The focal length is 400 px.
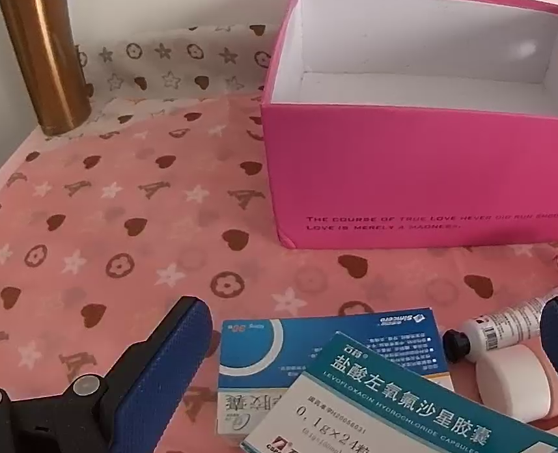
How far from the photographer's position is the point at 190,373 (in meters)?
0.104

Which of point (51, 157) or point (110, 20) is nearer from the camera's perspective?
point (51, 157)

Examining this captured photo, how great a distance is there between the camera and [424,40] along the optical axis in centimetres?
36.3

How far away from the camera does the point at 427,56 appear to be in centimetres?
37.5

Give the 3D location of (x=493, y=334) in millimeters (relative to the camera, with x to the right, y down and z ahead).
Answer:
(105, 58, 177)

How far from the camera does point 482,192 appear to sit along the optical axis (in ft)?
0.677

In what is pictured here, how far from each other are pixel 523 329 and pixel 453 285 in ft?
0.182

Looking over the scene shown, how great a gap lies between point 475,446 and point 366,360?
0.185 ft

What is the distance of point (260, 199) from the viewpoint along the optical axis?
29.4cm

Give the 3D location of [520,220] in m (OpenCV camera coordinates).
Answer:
(0.151, -0.001, 0.221)

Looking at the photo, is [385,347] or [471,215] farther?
[471,215]

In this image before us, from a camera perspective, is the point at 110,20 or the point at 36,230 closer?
the point at 36,230

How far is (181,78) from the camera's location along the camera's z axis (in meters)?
0.438

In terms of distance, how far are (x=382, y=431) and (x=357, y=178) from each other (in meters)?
0.128

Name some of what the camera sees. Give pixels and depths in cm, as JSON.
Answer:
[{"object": "blue-and-white medicine carton", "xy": [303, 344], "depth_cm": 18.5}, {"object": "large open-topped pink cardboard box", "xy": [478, 175], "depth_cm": 19.6}, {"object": "white-and-teal medicine carton", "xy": [413, 442], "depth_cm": 12.6}, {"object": "pink heart-patterned tablecloth", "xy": [101, 235], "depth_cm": 28.1}]

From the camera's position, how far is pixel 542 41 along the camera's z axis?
33.2 centimetres

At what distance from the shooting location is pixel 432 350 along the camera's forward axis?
0.174 metres

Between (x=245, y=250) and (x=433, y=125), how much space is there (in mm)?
143
